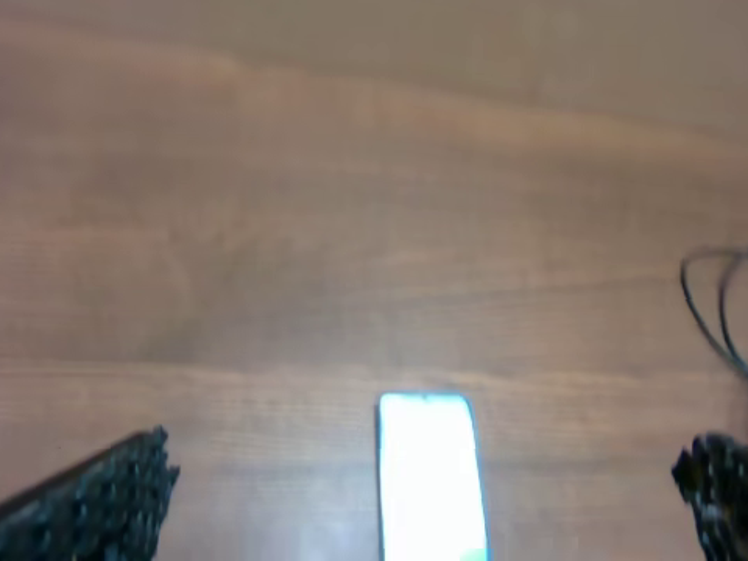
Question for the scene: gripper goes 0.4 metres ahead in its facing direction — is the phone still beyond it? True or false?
False.

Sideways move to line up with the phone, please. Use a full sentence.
In the left-right direction, the phone is displaced from the claw by 0.015 metres to the right.

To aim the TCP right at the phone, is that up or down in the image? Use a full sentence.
To point right at the phone, the image-frame shift for the gripper is down.

